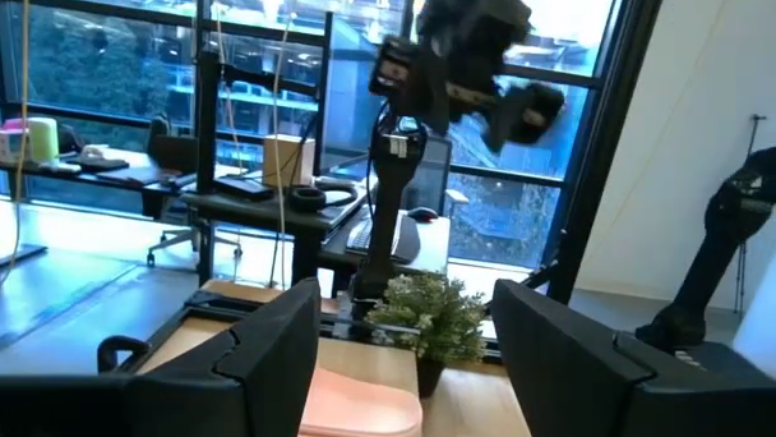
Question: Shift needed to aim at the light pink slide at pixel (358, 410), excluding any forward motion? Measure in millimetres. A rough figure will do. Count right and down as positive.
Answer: (-24, +257)

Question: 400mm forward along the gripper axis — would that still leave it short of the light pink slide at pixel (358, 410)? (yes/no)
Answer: No.

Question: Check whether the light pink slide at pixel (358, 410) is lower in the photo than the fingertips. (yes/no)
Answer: Yes.

